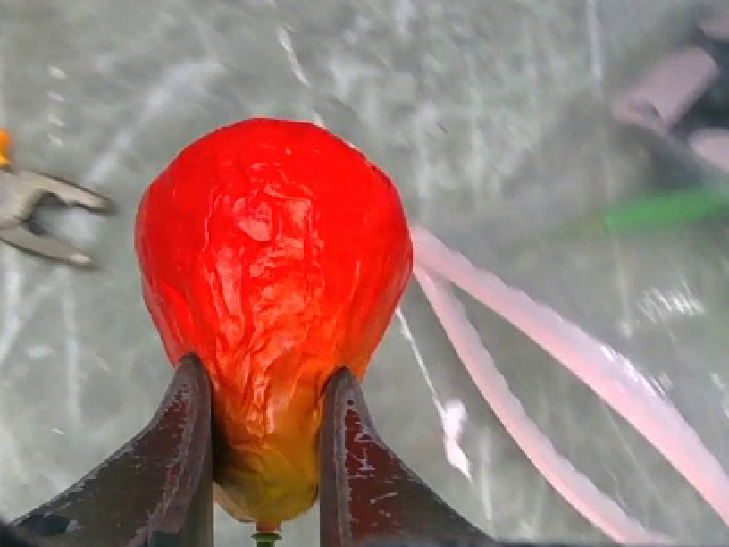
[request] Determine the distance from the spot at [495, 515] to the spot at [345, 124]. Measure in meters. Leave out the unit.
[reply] 0.185
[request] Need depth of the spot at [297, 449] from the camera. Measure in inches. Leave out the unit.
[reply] 3.9
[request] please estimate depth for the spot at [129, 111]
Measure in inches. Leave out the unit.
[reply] 12.4
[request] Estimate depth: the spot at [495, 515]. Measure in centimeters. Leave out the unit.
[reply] 33.5
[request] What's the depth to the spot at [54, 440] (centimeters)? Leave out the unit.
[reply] 27.6
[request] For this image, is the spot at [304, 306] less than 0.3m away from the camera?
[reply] yes
